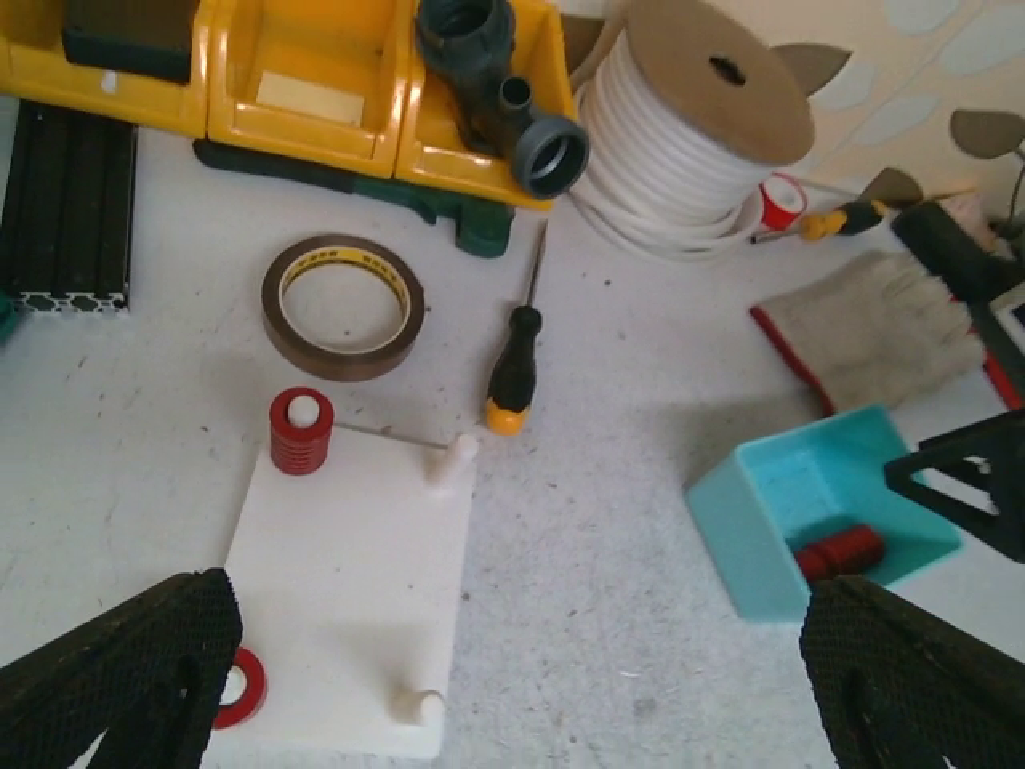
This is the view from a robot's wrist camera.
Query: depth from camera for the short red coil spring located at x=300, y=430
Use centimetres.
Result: About 29.7 cm from the camera.
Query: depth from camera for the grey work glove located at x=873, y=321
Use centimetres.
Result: About 56.5 cm from the camera.
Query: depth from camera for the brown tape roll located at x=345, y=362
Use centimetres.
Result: About 37.1 cm from the camera.
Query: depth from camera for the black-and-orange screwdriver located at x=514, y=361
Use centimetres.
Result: About 40.4 cm from the camera.
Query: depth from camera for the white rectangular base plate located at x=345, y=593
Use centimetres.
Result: About 31.8 cm from the camera.
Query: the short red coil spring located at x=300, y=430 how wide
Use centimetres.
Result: 2.7 cm
